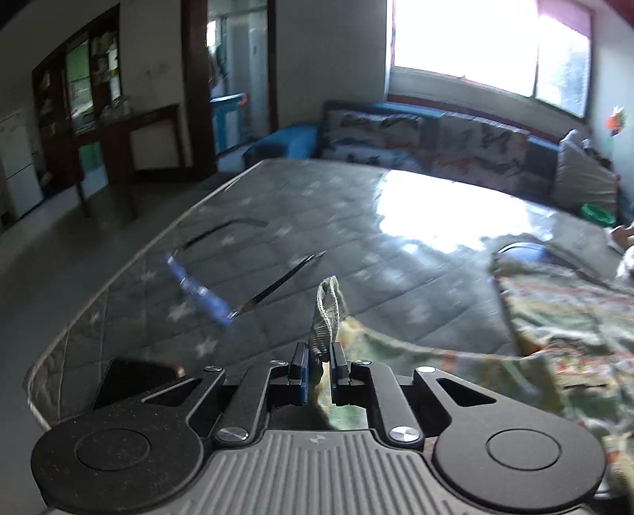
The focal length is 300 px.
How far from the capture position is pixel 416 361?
0.23 metres

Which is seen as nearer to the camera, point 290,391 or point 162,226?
point 290,391

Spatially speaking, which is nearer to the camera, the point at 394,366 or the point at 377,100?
the point at 394,366

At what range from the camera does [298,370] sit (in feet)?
0.35

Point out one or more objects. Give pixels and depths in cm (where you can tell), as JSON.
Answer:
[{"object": "corduroy cuff", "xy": [327, 313]}, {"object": "quilted grey table", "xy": [317, 222], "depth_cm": 42.2}]

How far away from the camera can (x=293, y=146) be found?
1382mm

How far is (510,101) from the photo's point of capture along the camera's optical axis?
1.84 m

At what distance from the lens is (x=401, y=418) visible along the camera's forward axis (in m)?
0.07

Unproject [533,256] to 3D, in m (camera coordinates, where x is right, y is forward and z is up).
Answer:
(0.338, 0.374, 0.035)

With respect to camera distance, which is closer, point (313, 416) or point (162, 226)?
point (313, 416)

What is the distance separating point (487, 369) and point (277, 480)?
0.753ft

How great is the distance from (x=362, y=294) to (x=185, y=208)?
211.1 centimetres

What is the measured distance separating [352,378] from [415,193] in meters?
0.49

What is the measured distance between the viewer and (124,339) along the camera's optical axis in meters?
0.24

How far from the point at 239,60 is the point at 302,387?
443.9 cm

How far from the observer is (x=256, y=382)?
0.09 metres

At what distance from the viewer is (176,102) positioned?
2022mm

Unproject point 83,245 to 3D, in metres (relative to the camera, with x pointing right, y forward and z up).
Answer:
(-1.768, 1.682, 0.252)
